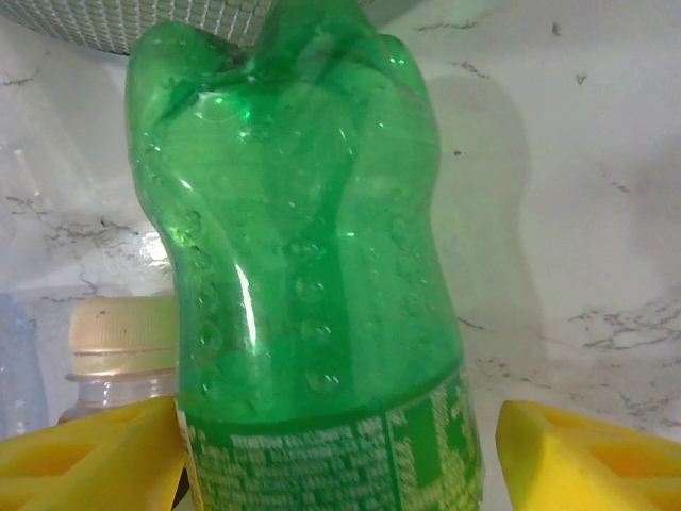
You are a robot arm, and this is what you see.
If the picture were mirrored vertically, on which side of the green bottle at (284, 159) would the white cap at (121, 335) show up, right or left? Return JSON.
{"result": "left"}
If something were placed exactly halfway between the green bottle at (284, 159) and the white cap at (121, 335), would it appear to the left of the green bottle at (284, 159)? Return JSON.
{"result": "yes"}
